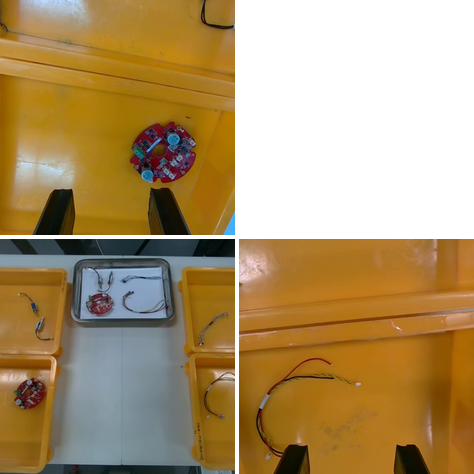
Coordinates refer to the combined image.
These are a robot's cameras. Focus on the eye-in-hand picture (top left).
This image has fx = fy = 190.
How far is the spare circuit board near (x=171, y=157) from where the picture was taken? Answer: About 28.3 centimetres.
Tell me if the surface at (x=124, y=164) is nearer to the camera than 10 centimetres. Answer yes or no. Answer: No.
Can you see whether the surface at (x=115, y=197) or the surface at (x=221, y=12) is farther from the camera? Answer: The surface at (x=115, y=197).
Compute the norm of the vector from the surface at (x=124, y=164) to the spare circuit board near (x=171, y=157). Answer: About 6.9 centimetres.
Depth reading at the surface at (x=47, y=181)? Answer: About 29.5 centimetres.
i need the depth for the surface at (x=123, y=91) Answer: About 18.6 centimetres.
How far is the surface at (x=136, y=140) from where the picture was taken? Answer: About 27.9 centimetres.
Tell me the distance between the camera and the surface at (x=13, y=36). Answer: About 21.2 centimetres.
